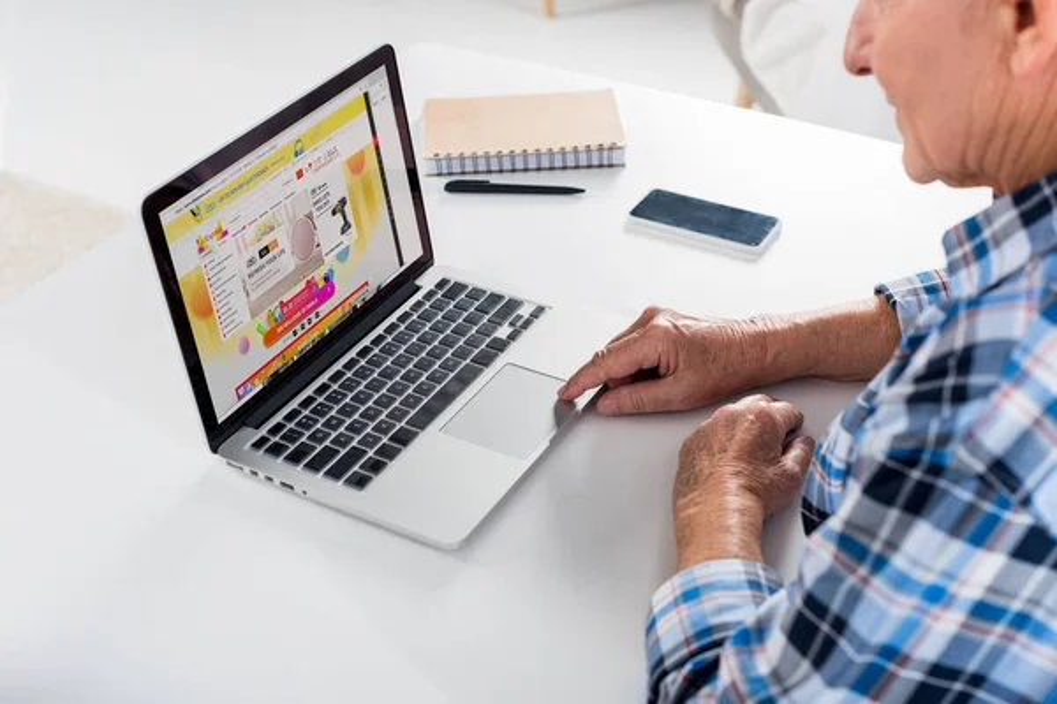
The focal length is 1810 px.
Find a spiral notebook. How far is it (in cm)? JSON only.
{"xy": [524, 132], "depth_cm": 176.9}
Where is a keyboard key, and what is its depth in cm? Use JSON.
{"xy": [444, 396], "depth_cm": 141.7}
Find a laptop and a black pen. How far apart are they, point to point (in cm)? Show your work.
Laptop: pixel (354, 321), depth ≈ 147.4 cm
Black pen: pixel (506, 189), depth ≈ 171.6 cm
Difference in the image plane ≈ 17.7 cm
Depth difference = 171.6 - 147.4 = 24.2 cm
Distance = √(difference in the image plane² + depth difference²) = √(17.7² + 24.2²) = 30.0 cm
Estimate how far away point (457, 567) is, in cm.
128.4
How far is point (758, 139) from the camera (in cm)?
179.4
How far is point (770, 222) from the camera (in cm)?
163.9
